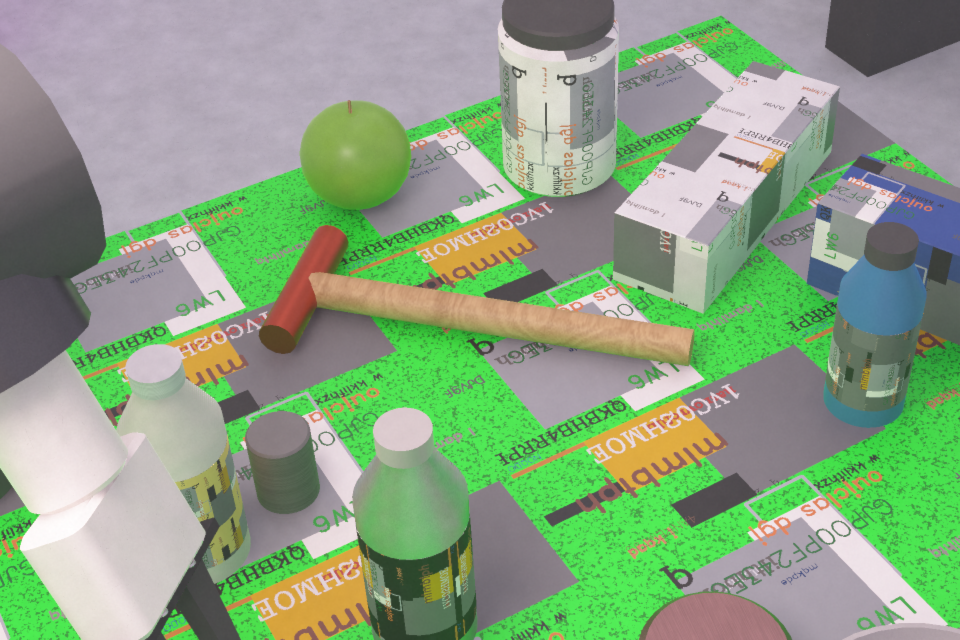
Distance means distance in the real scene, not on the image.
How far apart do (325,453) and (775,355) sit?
308 millimetres

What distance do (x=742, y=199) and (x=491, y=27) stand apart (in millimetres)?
1835

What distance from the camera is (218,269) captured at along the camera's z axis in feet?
3.651

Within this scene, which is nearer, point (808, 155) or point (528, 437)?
point (528, 437)

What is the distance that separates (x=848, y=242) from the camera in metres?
1.027

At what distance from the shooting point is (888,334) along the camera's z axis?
914 mm

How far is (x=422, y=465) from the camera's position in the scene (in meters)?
0.765

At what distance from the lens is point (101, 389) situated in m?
1.025

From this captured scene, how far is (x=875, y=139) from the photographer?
1.196m

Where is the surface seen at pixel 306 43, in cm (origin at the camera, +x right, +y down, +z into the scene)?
(-32.1, -51.1, 280.3)

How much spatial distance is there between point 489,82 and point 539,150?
1584 mm

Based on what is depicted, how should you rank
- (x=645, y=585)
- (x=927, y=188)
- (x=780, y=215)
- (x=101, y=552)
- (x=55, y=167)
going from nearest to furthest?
(x=55, y=167), (x=101, y=552), (x=645, y=585), (x=927, y=188), (x=780, y=215)

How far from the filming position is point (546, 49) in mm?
1068

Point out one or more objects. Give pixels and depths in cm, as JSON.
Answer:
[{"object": "jar", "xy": [558, 94], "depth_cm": 108.8}]

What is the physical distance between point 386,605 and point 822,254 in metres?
0.419

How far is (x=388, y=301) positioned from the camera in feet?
3.434

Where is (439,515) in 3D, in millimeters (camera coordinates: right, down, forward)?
(-21, 100, 774)
